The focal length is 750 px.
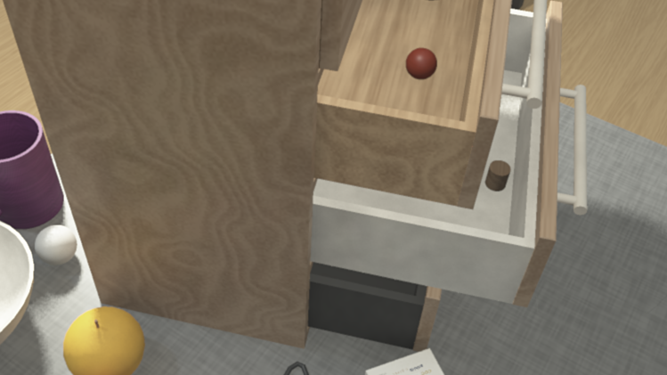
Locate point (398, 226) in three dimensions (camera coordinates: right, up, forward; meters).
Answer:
(0.050, -0.030, 0.581)

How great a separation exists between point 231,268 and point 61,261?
0.688 feet

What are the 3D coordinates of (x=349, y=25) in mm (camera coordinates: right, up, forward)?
(10, 106, 491)

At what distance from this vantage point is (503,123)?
0.76m

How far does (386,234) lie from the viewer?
0.59 m

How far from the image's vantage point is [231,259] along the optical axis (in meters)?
0.63

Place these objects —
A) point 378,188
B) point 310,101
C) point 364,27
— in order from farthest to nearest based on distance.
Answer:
point 364,27, point 378,188, point 310,101

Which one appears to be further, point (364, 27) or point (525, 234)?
point (364, 27)

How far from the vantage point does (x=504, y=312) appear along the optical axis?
75.2 centimetres

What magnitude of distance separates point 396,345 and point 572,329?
17.9 centimetres

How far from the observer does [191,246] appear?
63.1cm

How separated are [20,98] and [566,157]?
1.72 meters

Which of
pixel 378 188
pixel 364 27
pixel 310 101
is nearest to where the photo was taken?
pixel 310 101

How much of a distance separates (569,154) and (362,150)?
1.503 feet

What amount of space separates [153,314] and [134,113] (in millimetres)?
270

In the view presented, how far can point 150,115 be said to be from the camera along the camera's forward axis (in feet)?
1.72

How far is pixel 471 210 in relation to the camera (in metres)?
0.68

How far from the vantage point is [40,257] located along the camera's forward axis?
74.4cm

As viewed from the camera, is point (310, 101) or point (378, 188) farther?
point (378, 188)

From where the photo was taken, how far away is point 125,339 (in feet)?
2.13

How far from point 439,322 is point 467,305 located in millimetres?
36

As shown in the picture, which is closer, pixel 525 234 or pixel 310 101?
pixel 310 101

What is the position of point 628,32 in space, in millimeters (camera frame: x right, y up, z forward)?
(979, 515, 2495)
